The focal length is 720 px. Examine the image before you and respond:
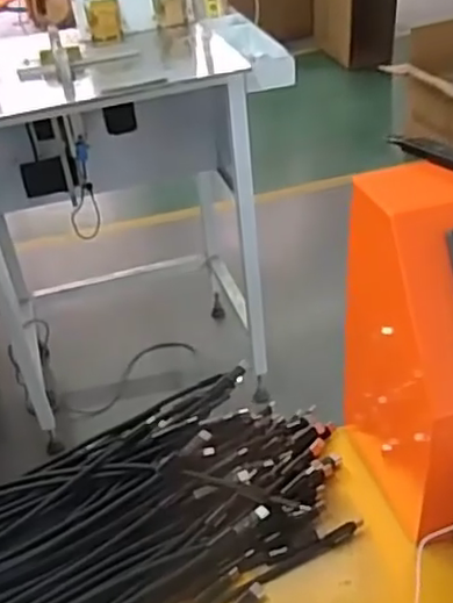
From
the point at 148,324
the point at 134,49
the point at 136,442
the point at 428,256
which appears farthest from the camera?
the point at 148,324

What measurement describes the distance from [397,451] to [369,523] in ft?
0.225

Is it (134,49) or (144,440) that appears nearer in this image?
(144,440)

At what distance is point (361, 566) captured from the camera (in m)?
0.434

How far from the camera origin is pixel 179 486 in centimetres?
45.8

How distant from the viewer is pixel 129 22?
143.4 centimetres

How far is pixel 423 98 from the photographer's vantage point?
2.623 meters

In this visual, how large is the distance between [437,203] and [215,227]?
1.435m

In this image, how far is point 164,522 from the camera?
444 millimetres

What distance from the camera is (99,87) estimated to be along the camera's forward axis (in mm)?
1471

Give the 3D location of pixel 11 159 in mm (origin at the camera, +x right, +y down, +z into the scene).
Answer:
(-431, -277, 1483)

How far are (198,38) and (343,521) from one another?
1.236m

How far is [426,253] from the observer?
390 millimetres

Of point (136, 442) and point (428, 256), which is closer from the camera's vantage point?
point (428, 256)

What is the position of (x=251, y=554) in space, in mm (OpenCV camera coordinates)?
(16, 159, 437)

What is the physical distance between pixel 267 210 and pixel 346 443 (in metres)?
1.084

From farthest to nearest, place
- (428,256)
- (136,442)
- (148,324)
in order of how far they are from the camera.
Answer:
(148,324), (136,442), (428,256)

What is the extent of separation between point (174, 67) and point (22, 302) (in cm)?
67.9

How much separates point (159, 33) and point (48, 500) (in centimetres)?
118.1

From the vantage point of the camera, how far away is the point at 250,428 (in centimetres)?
50.8

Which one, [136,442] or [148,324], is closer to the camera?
[136,442]

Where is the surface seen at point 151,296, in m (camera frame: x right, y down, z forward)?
(-0.200, -0.007, 1.934)

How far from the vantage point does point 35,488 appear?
47.9cm
